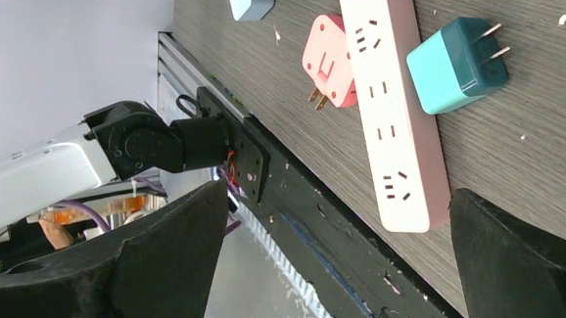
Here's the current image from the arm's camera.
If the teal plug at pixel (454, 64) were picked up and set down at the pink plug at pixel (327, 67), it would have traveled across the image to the left.
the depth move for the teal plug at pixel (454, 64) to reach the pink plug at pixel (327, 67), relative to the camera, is farther
